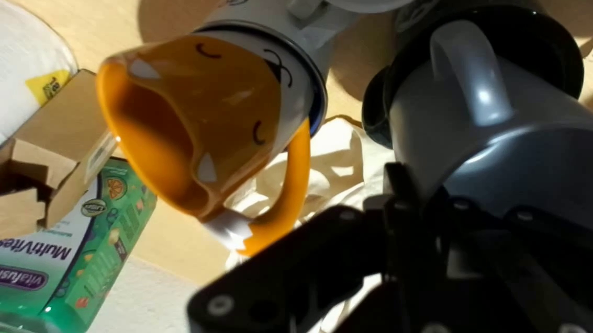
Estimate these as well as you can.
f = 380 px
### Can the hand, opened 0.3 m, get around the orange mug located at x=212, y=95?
Yes.

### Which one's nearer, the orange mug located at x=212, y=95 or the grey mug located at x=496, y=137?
The grey mug.

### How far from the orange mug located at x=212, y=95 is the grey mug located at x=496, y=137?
About 11.3 cm.

